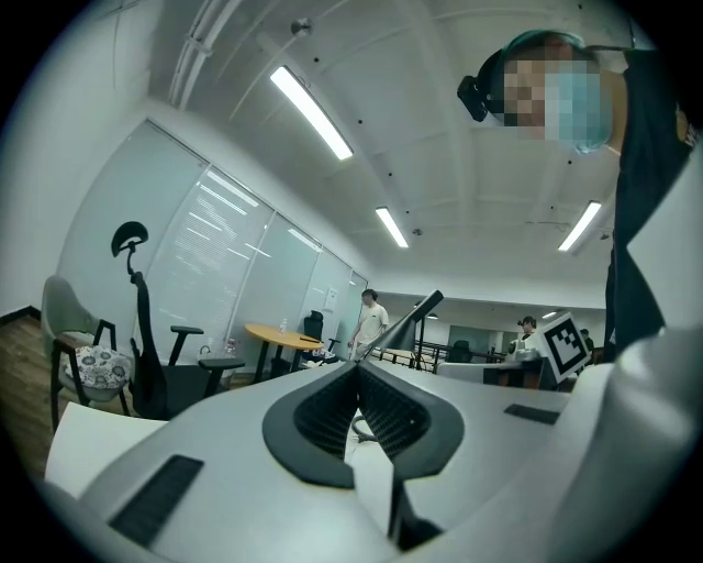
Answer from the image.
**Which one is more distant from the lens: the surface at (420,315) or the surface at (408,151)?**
The surface at (408,151).

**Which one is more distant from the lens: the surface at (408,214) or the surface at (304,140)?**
The surface at (408,214).

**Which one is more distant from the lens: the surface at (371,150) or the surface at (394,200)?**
The surface at (394,200).

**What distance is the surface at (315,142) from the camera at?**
2.15 meters.

